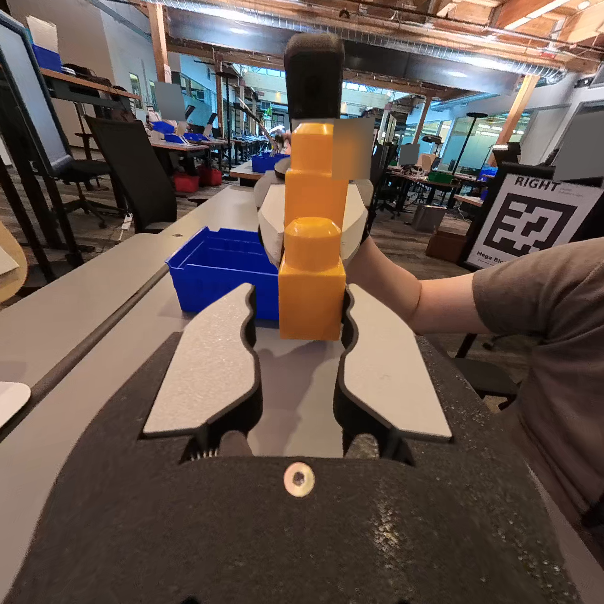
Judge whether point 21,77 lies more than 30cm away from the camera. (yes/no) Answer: yes
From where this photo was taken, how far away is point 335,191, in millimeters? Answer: It's 123mm away.
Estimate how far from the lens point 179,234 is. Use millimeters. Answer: I'd say 874mm.
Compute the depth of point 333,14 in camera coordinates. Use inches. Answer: Its depth is about 165.9in.
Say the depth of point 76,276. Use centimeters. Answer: 52.0cm.
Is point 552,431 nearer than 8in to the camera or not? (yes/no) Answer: no
